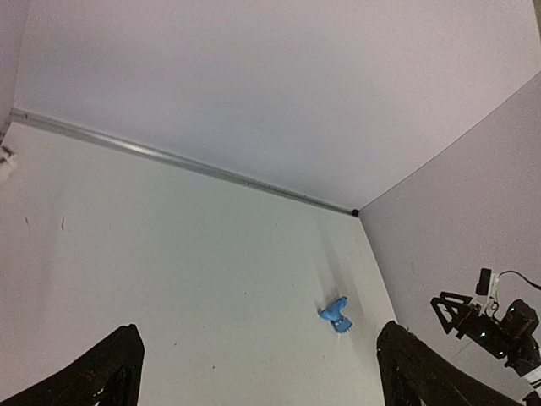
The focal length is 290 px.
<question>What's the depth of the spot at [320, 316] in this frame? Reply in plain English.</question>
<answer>63.4 centimeters or so.</answer>
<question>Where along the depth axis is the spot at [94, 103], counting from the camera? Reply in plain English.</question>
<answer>The spot at [94, 103] sits about 48.4 centimeters away.</answer>
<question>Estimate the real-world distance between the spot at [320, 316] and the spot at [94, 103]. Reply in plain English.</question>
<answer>About 68.2 centimeters, straight-line.</answer>
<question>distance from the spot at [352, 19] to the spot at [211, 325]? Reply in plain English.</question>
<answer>My estimate is 61.1 centimeters.</answer>
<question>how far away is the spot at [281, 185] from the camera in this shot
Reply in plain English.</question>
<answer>Approximately 85.3 centimeters.</answer>
